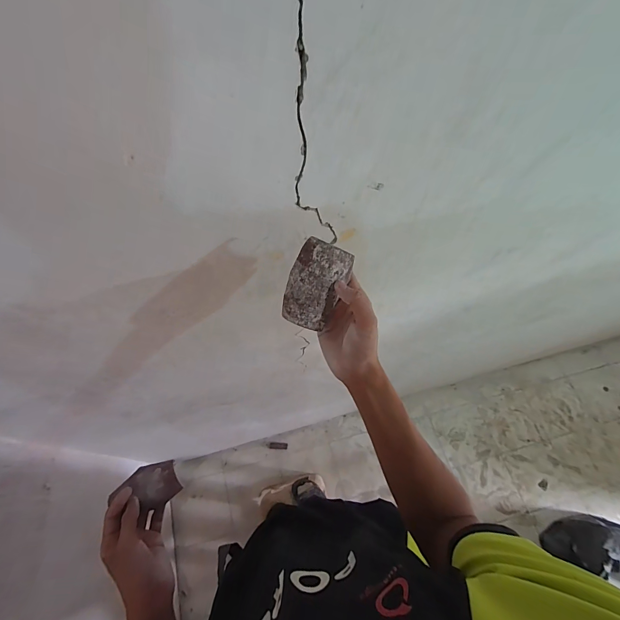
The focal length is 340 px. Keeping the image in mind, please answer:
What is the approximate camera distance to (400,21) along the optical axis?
0.910 feet

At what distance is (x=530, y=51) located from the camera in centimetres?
33.9

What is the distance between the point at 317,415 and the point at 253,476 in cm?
46.5

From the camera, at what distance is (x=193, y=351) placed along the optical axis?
645 millimetres

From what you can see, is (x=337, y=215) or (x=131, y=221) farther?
(x=337, y=215)

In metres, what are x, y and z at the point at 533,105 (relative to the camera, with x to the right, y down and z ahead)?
(0.235, -0.215, 0.390)

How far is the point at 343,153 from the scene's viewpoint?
0.362 meters

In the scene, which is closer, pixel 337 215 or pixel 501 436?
pixel 337 215

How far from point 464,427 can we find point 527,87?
1.811 m

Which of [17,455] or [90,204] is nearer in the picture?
[90,204]

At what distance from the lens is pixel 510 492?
173.3 cm

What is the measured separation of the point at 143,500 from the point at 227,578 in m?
0.175

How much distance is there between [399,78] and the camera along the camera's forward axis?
315 mm

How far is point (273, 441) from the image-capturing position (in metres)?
1.798

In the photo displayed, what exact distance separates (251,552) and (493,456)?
5.852 ft

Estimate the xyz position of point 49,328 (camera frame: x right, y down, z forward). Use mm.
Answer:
(-366, 28, 453)

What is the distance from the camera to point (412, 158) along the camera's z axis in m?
0.399

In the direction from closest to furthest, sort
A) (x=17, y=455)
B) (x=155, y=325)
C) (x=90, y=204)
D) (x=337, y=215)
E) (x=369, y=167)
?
(x=90, y=204) → (x=369, y=167) → (x=337, y=215) → (x=155, y=325) → (x=17, y=455)

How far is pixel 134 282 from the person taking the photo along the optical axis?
0.424 metres

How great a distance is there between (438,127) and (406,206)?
0.105 m

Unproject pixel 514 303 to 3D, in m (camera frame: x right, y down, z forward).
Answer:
(0.552, -0.010, 0.959)

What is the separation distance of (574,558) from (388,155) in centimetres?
198.8

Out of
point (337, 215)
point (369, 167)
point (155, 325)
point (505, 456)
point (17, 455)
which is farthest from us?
point (505, 456)
